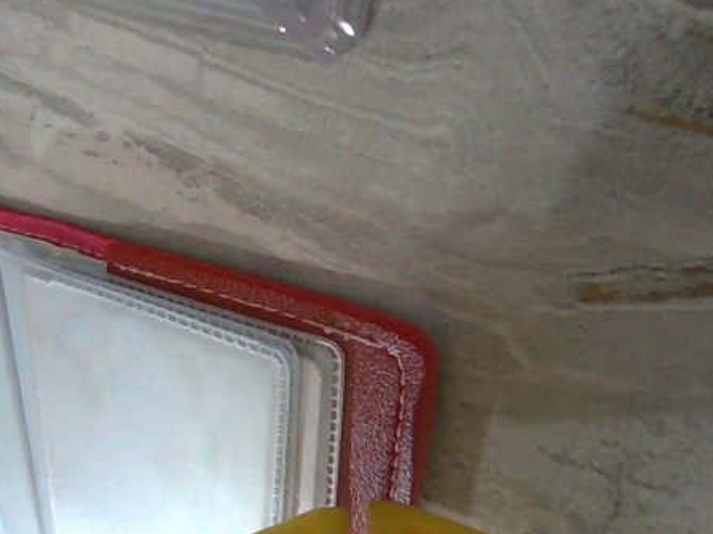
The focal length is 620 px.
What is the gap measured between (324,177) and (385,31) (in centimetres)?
2.1

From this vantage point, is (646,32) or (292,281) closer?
(646,32)

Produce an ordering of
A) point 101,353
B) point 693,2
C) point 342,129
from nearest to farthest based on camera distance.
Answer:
point 693,2 < point 342,129 < point 101,353

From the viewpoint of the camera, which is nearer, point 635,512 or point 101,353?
point 635,512

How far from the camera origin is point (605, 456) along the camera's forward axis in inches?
3.30

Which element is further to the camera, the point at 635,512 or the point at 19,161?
the point at 19,161

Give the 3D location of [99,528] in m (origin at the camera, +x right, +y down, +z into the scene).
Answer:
(-0.053, 0.054, 0.125)

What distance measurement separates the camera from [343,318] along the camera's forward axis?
8.9cm

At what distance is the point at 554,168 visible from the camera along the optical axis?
0.074 m

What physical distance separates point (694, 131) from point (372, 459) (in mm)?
61

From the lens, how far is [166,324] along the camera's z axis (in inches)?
3.86

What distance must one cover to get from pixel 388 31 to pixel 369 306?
3.7 centimetres

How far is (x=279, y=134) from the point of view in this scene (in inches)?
3.45

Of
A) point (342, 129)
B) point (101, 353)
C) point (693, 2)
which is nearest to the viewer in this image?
point (693, 2)

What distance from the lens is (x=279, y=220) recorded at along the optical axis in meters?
0.093

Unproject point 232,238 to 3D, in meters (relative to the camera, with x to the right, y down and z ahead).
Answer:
(-0.019, -0.004, 0.098)

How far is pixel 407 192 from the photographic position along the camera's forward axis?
0.083 meters

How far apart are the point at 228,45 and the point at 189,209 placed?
2.6 cm

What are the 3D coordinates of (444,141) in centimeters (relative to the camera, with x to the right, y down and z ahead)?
(1.1, -1.6, 7.9)

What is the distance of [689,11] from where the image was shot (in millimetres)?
64

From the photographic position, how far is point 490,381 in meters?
0.087
